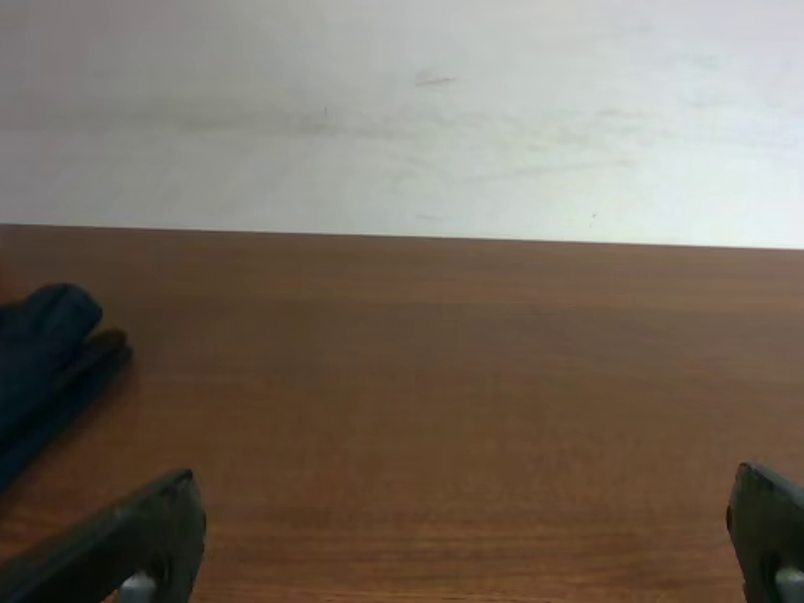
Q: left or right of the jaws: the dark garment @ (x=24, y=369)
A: left
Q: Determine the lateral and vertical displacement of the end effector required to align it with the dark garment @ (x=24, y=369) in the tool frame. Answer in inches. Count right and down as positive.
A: -11, 4
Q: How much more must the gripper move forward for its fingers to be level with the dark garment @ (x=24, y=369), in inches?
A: 8
